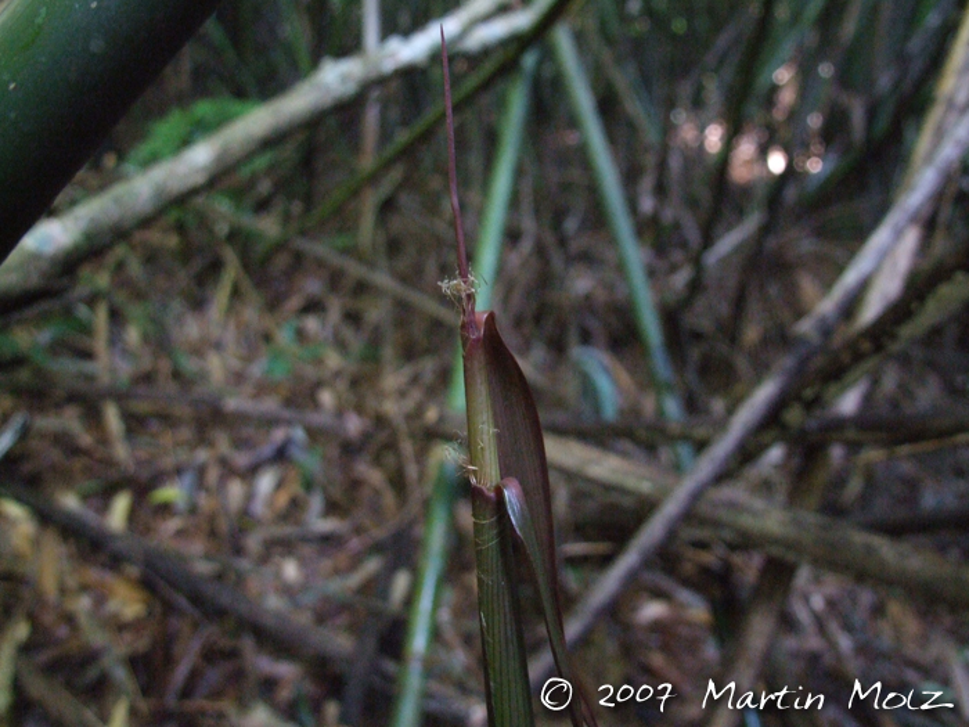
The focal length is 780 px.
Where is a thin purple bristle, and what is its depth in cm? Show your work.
Position in the image: (454, 166)
Endpoints: (440, 28), (465, 283)
Span in the image = sqrt((465 - 440)^2 + (283 - 28)^2) = 256 px
Real span ≈ 5.7 cm
Depth = focal length * real span / span in the image = 780 * 5.7 / 256 = 17.4 cm
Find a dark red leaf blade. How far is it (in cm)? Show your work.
Position in the image: (521, 439)
Endpoints: (487, 312), (559, 616)
Span in the image = sqrt((559 - 487)^2 + (616 - 312)^2) = 312 px
Real span ≈ 7.4 cm
Depth = focal length * real span / span in the image = 780 * 7.4 / 312 = 18.5 cm
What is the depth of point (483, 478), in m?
0.181
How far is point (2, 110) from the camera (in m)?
0.182
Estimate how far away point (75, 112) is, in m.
0.184
